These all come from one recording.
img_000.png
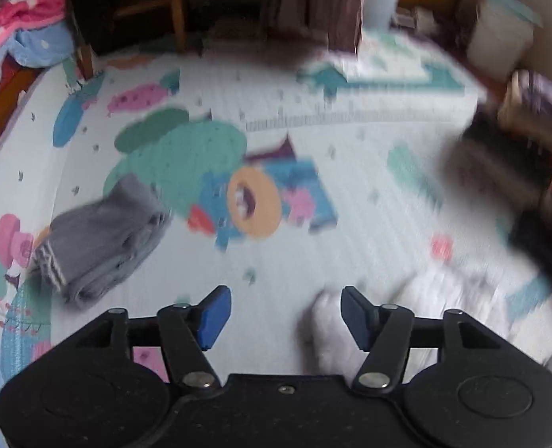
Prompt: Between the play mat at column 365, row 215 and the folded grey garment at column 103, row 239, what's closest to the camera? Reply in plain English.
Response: That's the folded grey garment.

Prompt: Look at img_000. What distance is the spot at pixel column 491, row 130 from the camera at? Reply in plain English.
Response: Around 0.553 metres.

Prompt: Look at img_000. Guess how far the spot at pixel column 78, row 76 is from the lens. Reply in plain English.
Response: I'd say 0.790 metres.

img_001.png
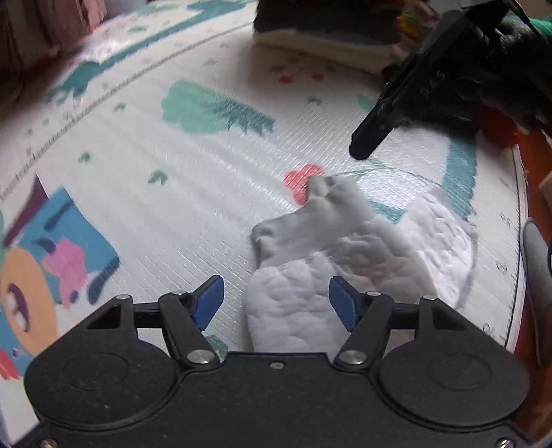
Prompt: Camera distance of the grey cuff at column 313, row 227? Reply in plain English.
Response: Estimated at 0.265 metres.

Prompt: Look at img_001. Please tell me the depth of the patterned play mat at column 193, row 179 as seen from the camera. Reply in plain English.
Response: Maybe 0.290 metres.

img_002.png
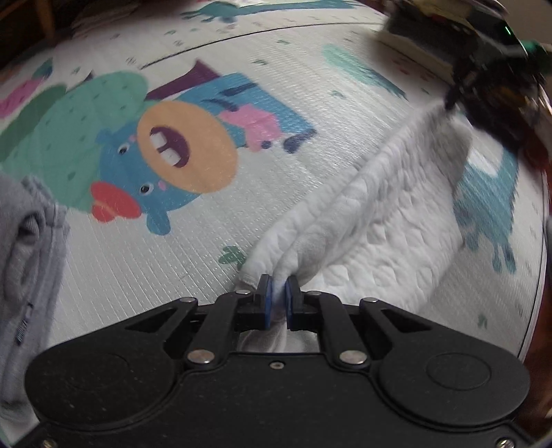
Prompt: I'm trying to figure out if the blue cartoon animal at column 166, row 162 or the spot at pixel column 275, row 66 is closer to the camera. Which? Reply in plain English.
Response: The blue cartoon animal at column 166, row 162, it seems.

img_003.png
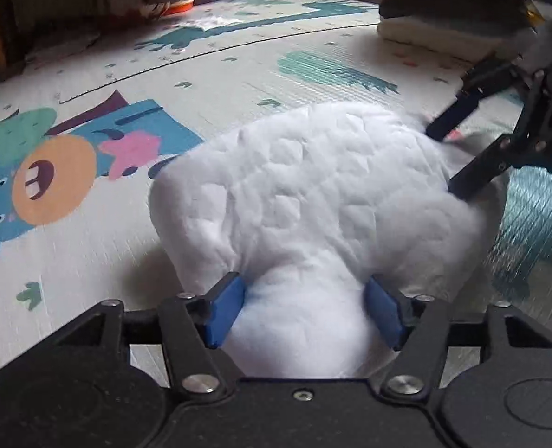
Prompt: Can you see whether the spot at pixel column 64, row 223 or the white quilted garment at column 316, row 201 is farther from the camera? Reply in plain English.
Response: the spot at pixel column 64, row 223

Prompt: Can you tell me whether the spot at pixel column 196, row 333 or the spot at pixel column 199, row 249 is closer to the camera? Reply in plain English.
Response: The spot at pixel column 196, row 333, by the look of it.

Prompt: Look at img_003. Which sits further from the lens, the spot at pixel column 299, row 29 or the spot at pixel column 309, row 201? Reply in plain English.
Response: I'd go with the spot at pixel column 299, row 29.

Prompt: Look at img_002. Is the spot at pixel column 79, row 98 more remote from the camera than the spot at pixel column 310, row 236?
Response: yes

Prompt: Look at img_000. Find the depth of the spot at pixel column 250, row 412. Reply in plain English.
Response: Estimated at 0.051 metres.

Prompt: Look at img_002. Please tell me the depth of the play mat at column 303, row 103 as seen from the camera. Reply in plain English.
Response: It's about 0.328 metres away.

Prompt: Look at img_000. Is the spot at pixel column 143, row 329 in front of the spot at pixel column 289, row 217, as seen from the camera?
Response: yes

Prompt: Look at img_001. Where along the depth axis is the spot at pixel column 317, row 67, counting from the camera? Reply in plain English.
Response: The camera is 0.441 metres from the spot at pixel column 317, row 67.

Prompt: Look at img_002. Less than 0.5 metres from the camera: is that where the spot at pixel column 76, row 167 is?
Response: yes

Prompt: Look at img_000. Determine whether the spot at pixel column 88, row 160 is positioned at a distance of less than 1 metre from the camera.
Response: yes

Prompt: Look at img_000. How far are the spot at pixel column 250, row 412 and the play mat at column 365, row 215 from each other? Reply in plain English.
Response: Estimated: 0.539 metres.

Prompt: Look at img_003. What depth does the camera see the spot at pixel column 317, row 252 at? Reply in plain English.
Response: Looks like 0.152 metres.

